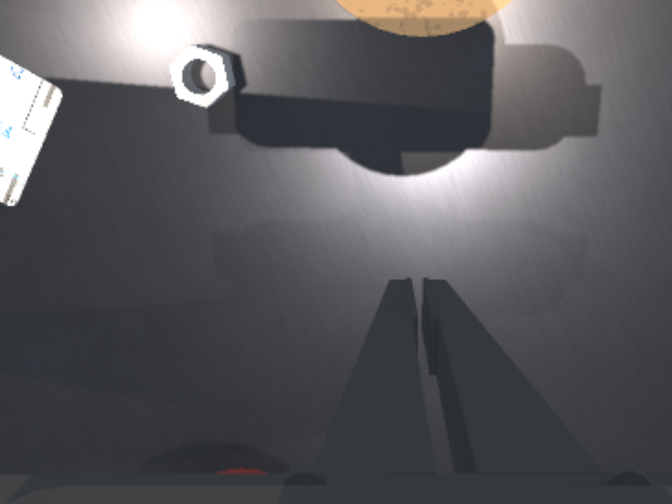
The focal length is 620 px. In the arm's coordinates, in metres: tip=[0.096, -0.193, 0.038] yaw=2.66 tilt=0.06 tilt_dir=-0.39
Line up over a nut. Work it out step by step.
Nut: pixel (185, 76)
Spot straight below the gripper: (411, 178)
Gap right in the picture ≈ -0.082 m
Gap up in the picture ≈ 0.038 m
Picture right, in the arm's axes = (cos(yaw), sin(yaw)) = (cos(2.66), sin(2.66)) = (-0.886, 0.463)
Picture up, in the arm's axes = (-sin(yaw), cos(yaw)) = (-0.463, -0.886)
Move = gap right × picture right + gap up × picture up = -0.082 × (-0.886, 0.463) + 0.038 × (-0.463, -0.886) = (0.055, -0.072) m
Goal = tip + move = (0.096, -0.193) + (0.055, -0.072) = (0.151, -0.265) m
Length of the move = √(0.055² + (-0.072)²) = 0.091 m
Lined up before the move (within 0.02 m)? 0.091 ≥ 0.02, so no
